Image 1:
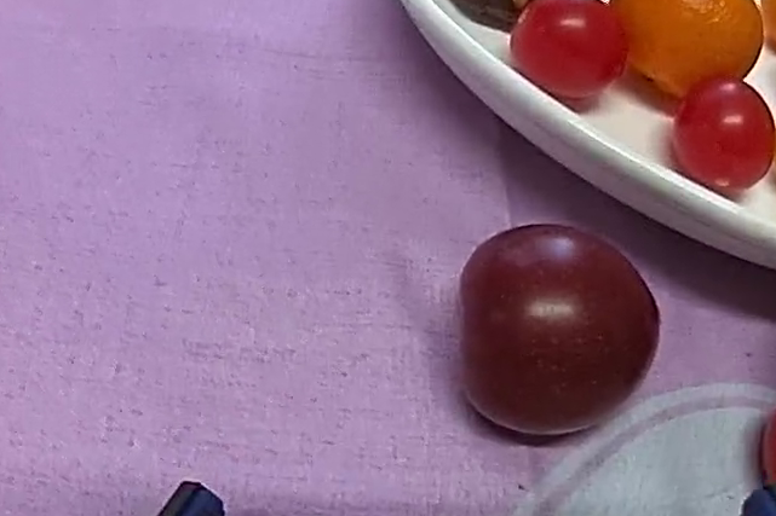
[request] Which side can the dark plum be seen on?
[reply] right
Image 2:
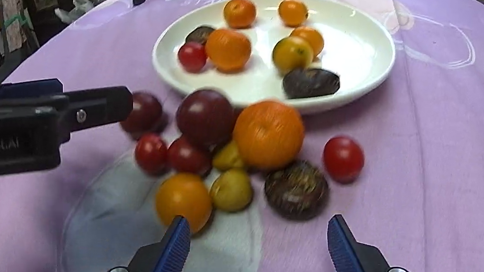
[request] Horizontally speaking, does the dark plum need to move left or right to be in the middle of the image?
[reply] right
